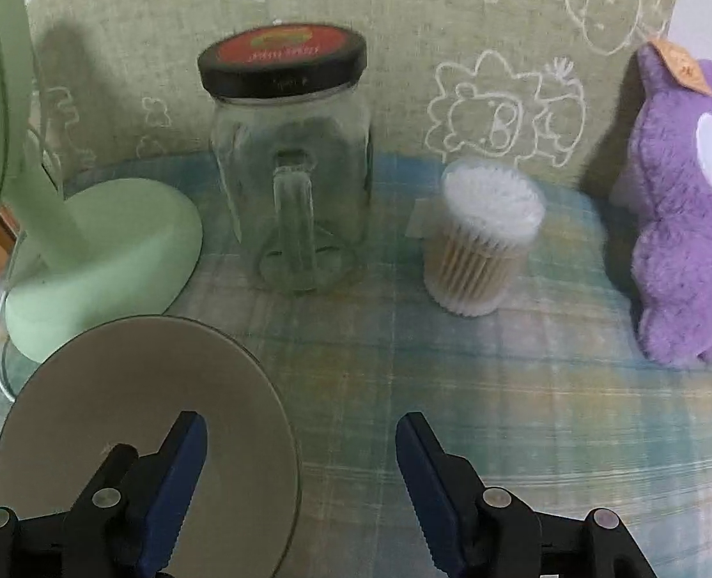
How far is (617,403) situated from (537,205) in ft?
0.416

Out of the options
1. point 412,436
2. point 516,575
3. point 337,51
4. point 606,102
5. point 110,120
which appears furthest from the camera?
point 110,120

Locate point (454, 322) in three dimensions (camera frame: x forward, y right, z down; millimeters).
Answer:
(224, 57, 19)

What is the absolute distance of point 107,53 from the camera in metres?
0.223

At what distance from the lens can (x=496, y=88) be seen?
9.60 inches

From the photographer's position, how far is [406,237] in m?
0.262

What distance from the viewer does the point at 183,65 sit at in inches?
9.47

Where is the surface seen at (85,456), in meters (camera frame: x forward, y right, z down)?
(0.126, -0.113, 0.070)

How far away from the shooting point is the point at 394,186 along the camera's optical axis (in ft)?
0.939

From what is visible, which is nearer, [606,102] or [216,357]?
[216,357]

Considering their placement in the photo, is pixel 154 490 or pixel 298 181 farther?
pixel 298 181

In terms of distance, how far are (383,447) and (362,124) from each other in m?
0.147

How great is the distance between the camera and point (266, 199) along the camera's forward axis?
0.520 ft

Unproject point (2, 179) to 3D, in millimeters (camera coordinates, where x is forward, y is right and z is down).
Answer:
(95, -124, -44)

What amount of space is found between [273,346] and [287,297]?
0.033 meters

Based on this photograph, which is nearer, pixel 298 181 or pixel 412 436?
pixel 412 436

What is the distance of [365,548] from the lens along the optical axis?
0.487ft

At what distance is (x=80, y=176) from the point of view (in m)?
0.312

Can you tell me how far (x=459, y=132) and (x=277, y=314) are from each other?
0.192m

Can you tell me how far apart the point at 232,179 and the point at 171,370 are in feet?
0.275

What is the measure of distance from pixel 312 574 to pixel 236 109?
0.199 m

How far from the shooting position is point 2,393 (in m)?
0.177

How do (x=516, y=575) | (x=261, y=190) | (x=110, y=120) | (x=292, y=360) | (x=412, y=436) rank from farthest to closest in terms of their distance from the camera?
(x=110, y=120) > (x=292, y=360) > (x=261, y=190) > (x=412, y=436) > (x=516, y=575)
